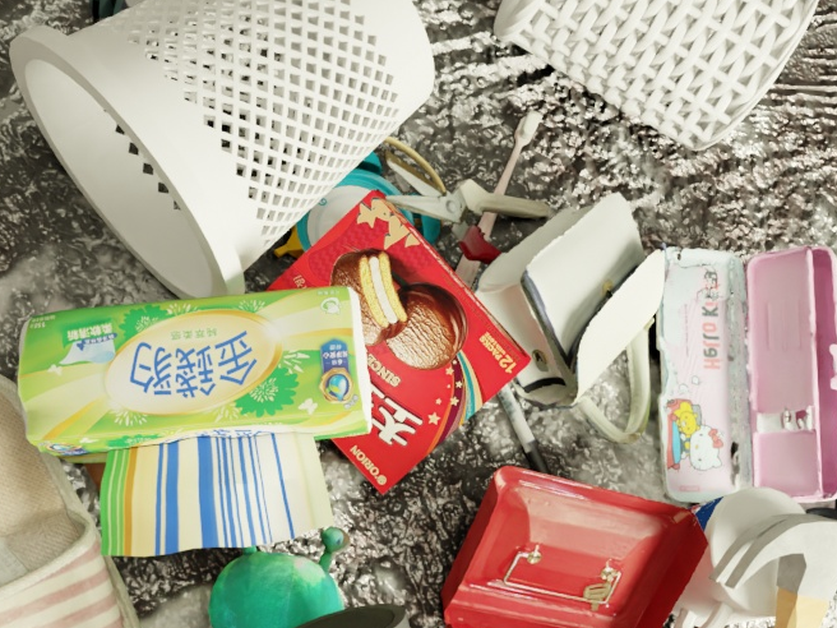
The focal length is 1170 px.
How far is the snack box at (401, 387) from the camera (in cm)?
78.7
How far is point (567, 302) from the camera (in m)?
0.82
